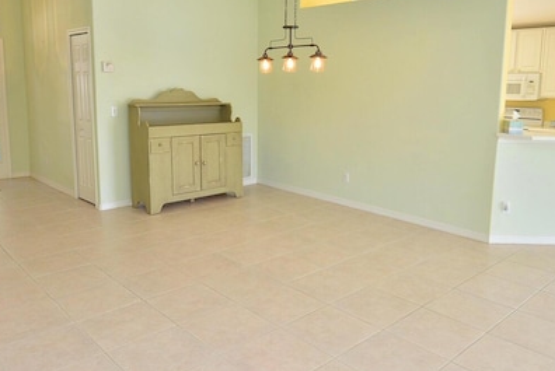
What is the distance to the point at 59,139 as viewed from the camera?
6080 millimetres

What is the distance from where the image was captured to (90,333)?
9.14ft

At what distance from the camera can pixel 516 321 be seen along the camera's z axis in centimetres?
292

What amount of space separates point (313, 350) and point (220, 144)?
11.5 ft

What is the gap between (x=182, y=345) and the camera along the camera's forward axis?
267 cm

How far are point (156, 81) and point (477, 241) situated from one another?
3934 mm

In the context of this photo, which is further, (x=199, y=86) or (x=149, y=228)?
(x=199, y=86)

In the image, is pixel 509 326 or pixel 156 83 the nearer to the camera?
pixel 509 326

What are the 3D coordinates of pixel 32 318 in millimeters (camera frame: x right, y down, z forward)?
(-1488, 802, 2963)

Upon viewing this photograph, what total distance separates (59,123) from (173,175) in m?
1.87

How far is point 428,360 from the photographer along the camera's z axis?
8.26 ft

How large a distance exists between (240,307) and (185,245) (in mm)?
1309

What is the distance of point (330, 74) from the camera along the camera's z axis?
18.1 ft

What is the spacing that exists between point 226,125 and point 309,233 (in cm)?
188

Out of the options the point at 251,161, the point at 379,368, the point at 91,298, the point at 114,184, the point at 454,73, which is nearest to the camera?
the point at 379,368

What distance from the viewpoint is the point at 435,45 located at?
14.6 ft

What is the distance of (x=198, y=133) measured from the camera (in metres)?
5.48

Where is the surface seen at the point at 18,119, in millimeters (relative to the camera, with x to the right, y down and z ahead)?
(-3778, -979, 6887)

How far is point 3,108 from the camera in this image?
674 cm

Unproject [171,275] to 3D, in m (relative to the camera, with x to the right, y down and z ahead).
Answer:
(-0.80, 0.67, 3.61)

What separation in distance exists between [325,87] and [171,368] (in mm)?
3969

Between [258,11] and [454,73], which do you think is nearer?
[454,73]

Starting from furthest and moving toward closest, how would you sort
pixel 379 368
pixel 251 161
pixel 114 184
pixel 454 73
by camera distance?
pixel 251 161, pixel 114 184, pixel 454 73, pixel 379 368
